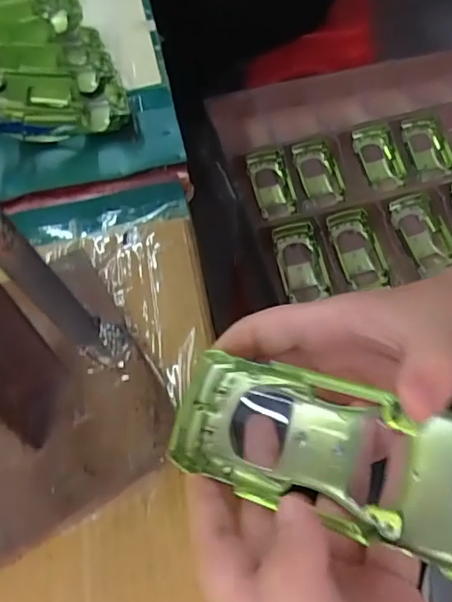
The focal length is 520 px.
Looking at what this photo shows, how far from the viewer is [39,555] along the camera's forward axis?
0.783 feet

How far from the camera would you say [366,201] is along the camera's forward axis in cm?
63.6

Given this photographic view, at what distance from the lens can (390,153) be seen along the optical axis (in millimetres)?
723

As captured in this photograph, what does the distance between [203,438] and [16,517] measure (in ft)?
0.289

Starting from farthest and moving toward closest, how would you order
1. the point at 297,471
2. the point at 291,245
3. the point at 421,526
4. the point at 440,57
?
the point at 440,57
the point at 291,245
the point at 297,471
the point at 421,526

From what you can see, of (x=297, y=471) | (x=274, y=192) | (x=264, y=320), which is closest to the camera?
(x=297, y=471)

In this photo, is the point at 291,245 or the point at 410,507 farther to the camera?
the point at 291,245

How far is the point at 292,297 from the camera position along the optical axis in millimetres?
605

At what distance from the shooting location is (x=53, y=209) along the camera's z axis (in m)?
0.370

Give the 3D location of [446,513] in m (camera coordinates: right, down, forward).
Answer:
(0.080, 0.076, 0.186)

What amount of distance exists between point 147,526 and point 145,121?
1.064 ft

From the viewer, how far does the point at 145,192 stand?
0.372 metres

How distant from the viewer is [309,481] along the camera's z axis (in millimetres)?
221

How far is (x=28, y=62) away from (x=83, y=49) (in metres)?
0.071

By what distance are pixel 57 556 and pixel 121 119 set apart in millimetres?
311

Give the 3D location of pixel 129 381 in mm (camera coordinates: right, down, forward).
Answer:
(-49, 41, 271)

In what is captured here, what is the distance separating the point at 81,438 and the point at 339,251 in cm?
45.1

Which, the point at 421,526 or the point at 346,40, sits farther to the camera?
the point at 346,40

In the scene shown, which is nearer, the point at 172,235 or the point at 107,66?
the point at 172,235

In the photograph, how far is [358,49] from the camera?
1.096 m

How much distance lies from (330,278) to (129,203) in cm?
29.8

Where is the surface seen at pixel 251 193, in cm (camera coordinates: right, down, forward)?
(3.4, -14.5, 68.3)

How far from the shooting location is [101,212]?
365 millimetres
